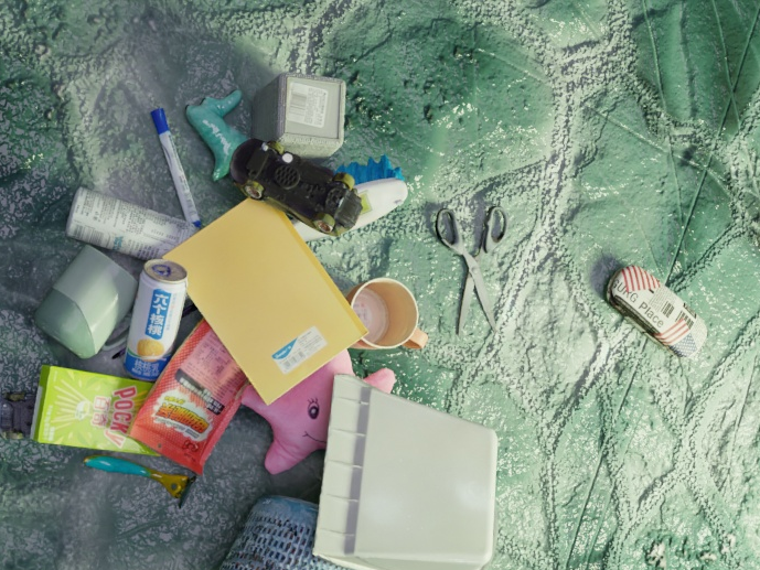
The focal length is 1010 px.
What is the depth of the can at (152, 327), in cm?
114.0
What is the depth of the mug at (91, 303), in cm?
114.8
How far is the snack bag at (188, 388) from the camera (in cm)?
118.2
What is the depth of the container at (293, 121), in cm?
118.3
